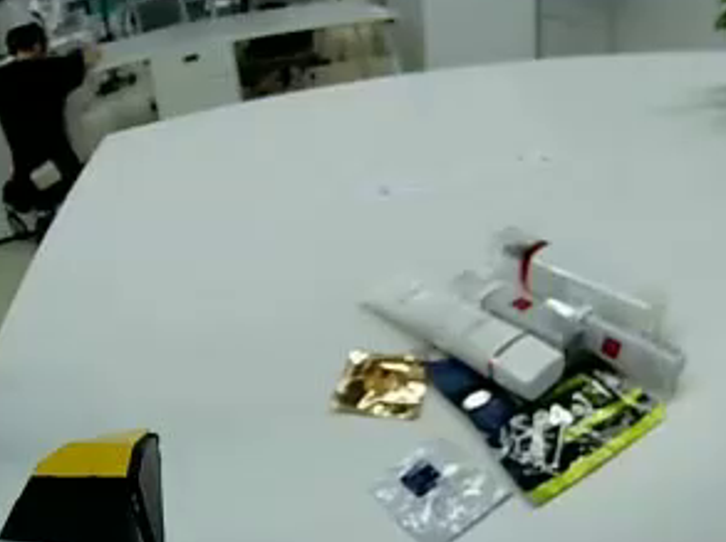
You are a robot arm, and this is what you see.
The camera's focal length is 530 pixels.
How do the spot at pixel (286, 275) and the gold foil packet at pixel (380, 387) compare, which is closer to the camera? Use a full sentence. Between the spot at pixel (286, 275) and the gold foil packet at pixel (380, 387), the one closer to the camera is the gold foil packet at pixel (380, 387).
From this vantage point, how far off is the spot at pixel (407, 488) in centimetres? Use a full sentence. The z-distance from the camera to the spot at pixel (407, 488) is 30.3 cm.
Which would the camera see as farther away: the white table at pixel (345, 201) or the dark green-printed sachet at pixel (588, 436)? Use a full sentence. Between the white table at pixel (345, 201) and the dark green-printed sachet at pixel (588, 436), the one lying at greater depth is the white table.
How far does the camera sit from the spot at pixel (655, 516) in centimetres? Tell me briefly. The depth of the spot at pixel (655, 516) is 25.1 cm.
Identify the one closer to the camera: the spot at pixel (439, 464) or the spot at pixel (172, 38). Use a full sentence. Of the spot at pixel (439, 464) and the spot at pixel (172, 38), nearest the camera position is the spot at pixel (439, 464).
